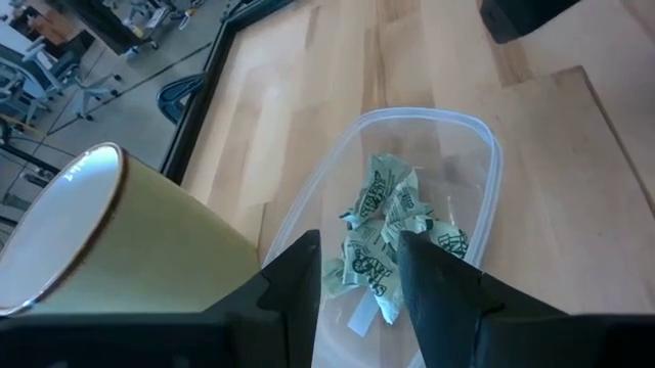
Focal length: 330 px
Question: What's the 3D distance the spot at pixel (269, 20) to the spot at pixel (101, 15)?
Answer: About 150.8 inches.

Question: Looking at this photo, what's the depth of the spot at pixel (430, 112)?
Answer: About 6.9 inches.

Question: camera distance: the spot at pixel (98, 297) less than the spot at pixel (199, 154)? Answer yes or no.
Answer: Yes.

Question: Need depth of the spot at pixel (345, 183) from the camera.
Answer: About 9.5 inches.

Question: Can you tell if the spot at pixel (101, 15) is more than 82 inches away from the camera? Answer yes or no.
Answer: Yes.

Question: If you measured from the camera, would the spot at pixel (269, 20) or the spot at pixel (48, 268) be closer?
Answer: The spot at pixel (48, 268).

